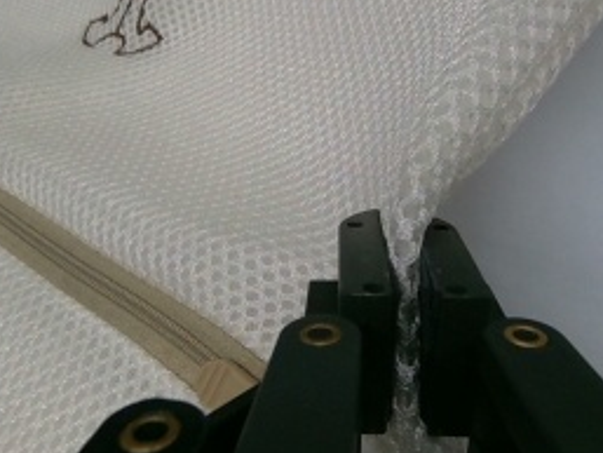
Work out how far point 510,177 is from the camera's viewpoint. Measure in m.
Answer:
0.137 metres
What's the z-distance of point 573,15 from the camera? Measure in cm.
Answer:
10.7 centimetres
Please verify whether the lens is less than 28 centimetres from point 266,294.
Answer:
Yes
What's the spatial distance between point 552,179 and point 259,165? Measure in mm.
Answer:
97 millimetres
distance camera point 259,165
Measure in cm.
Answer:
18.4 centimetres
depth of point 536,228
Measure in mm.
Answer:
127 millimetres
